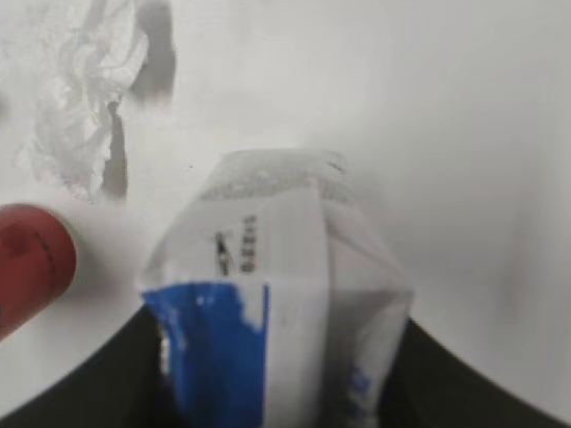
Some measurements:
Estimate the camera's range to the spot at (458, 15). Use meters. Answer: Roughly 0.231 m
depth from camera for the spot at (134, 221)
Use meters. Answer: Roughly 0.260 m
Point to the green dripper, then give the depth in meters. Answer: The camera can't see the green dripper from here.
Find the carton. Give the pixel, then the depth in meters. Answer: (271, 310), 0.072 m
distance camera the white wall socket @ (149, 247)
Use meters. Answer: I'd need a view that shows the white wall socket, and this one doesn't.
